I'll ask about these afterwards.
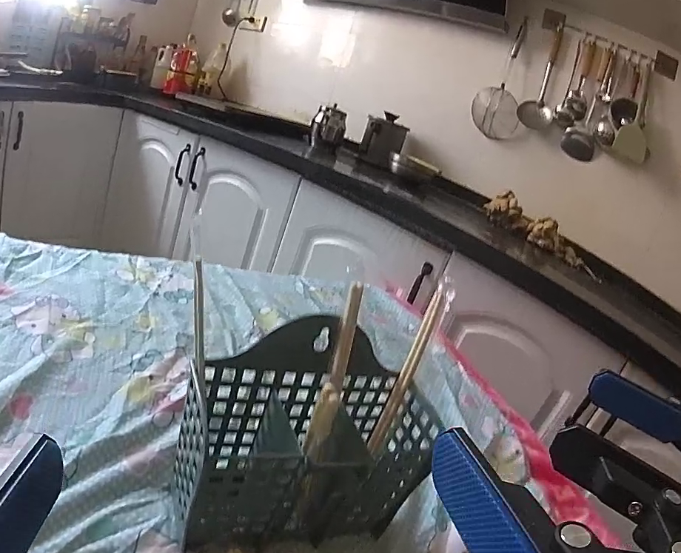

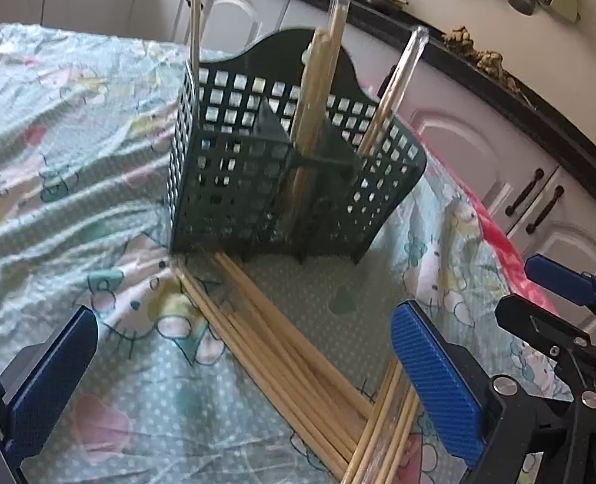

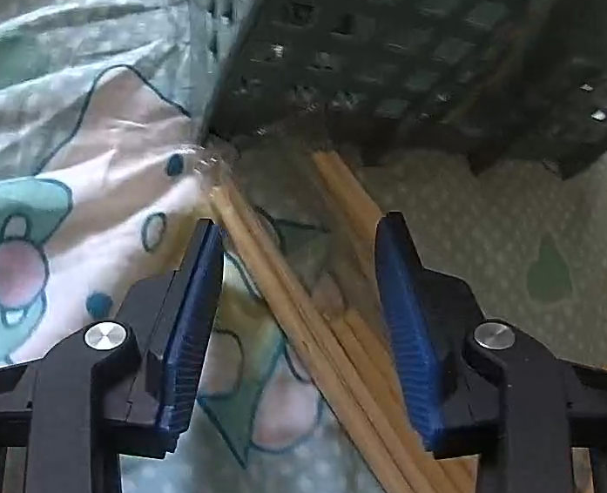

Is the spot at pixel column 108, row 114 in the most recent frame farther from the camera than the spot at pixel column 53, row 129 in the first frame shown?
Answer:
No.
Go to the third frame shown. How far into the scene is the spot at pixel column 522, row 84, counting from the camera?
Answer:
15.2cm.
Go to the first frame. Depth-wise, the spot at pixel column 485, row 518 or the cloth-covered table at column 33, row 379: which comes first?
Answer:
The spot at pixel column 485, row 518.
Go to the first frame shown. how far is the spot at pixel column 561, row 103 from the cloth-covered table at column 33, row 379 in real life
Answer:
138.5cm.
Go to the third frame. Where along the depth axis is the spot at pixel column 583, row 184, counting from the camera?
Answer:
22.0cm.
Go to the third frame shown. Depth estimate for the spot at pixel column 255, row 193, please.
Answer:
14.6cm.
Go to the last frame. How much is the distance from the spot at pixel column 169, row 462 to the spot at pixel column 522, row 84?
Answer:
14.4cm.
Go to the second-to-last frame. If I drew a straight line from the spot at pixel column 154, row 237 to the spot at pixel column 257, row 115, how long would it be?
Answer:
12.0cm.
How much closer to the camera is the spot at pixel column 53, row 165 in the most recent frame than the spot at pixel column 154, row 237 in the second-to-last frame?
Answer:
12.8cm.
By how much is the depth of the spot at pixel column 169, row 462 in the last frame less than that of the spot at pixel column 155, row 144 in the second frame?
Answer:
20.5cm.
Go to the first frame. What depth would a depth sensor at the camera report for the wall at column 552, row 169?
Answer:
121.5cm.
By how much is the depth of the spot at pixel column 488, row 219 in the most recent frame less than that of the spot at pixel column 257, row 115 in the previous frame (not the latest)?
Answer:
7.4cm.
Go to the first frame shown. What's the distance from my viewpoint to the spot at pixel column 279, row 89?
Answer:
172.4cm.
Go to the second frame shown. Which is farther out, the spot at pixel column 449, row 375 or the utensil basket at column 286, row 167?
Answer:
The utensil basket at column 286, row 167.
